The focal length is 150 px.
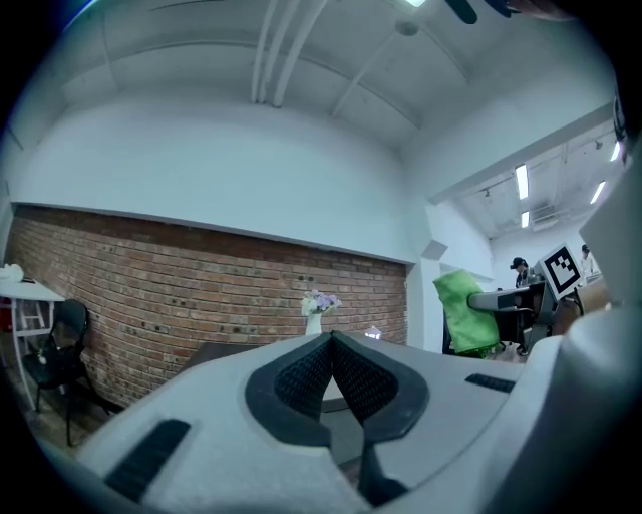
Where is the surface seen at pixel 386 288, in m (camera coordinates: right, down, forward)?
(0.573, 0.293, 1.343)

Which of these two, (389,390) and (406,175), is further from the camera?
(406,175)

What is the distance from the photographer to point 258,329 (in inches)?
32.75

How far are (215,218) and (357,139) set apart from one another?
5.534 ft

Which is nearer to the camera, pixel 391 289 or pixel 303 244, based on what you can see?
pixel 303 244

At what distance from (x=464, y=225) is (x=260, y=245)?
376.0cm

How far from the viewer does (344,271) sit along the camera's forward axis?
1.18 m

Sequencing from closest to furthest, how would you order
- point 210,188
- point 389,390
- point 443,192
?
point 389,390
point 210,188
point 443,192

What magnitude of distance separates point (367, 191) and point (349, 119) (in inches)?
42.38

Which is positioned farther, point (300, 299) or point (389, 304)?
point (389, 304)

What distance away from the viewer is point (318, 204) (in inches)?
41.21

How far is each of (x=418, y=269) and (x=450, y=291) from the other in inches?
53.23

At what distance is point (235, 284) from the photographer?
0.83m

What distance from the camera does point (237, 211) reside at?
797 mm

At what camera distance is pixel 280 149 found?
39.58 inches

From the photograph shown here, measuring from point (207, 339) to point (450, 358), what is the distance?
107.2 cm

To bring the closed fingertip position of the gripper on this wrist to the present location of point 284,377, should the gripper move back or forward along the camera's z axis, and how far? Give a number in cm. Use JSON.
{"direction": "back", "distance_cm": 5.1}

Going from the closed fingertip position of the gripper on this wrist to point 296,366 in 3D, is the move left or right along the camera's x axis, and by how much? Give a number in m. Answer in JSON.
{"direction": "left", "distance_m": 0.023}

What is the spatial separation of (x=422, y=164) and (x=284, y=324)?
217.6 cm

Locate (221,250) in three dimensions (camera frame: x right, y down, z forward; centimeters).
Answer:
(-64.5, -4.2, 83.5)

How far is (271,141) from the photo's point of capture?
988 millimetres

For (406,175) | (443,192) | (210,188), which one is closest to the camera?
(210,188)

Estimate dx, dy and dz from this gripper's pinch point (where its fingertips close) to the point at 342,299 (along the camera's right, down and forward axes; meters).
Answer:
(0.124, 0.269, 1.014)

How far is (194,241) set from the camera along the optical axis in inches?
30.21

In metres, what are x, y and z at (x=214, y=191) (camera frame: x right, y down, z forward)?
(-0.668, -0.398, 0.752)

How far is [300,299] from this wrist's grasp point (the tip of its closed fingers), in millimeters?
925

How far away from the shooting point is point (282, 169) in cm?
98.0
